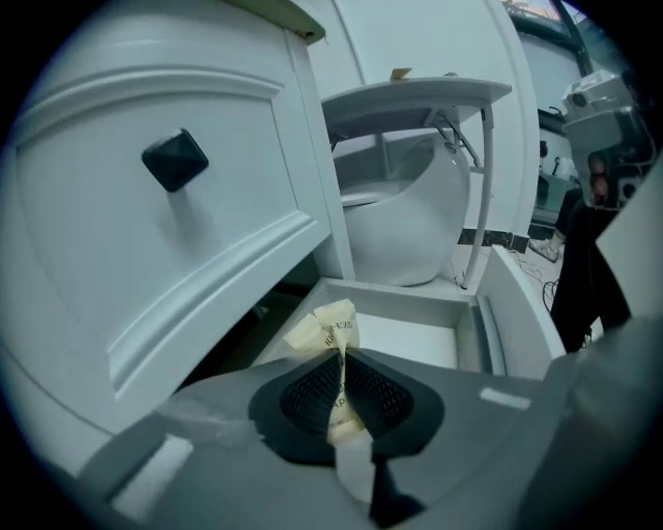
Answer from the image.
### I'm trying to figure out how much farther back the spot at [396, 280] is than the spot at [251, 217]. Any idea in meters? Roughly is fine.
0.52 meters

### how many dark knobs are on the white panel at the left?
just one

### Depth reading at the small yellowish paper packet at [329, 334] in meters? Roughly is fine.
0.11 meters

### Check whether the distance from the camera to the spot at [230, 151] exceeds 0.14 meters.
no

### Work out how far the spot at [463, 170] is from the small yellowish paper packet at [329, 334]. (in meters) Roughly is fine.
0.65 meters

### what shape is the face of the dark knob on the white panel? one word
square

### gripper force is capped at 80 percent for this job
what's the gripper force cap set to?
80 percent

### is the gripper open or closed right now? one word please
closed

